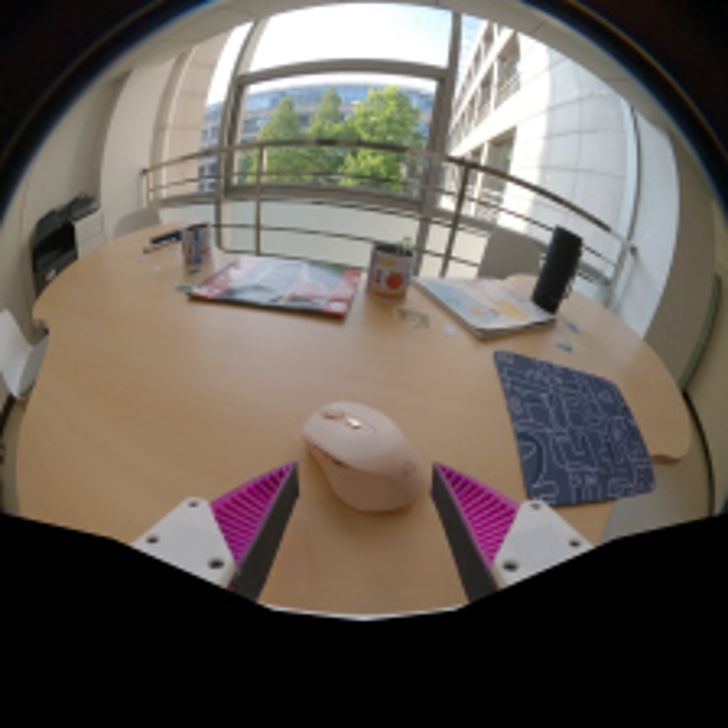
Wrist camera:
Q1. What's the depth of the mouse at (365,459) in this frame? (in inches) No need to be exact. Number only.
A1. 8

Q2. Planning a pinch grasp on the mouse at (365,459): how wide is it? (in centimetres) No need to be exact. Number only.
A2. 6

